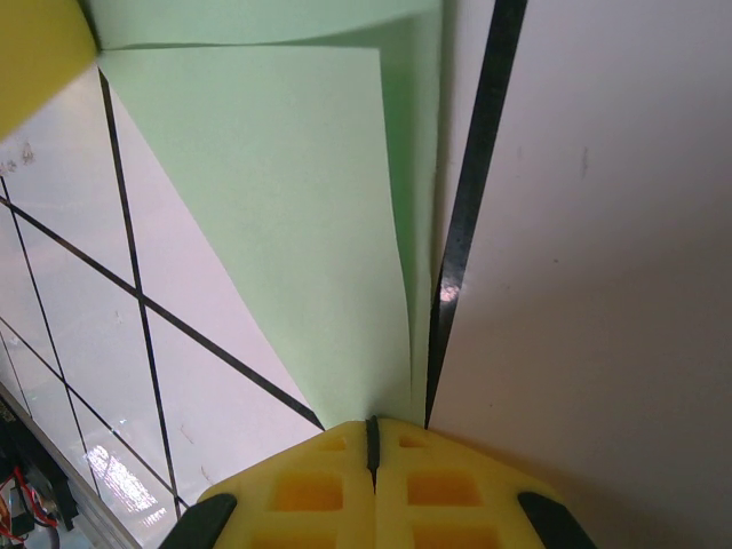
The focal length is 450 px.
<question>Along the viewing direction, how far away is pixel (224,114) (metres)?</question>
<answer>approx. 0.088 m</answer>
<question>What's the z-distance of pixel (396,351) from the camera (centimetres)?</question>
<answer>approx. 8.1 cm</answer>
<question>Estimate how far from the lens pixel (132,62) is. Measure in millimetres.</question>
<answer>approx. 100 mm</answer>
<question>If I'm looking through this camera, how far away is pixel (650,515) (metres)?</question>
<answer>approx. 0.065 m</answer>
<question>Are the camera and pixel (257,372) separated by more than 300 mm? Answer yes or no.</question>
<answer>no</answer>
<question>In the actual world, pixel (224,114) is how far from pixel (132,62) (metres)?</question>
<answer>approx. 0.032 m</answer>
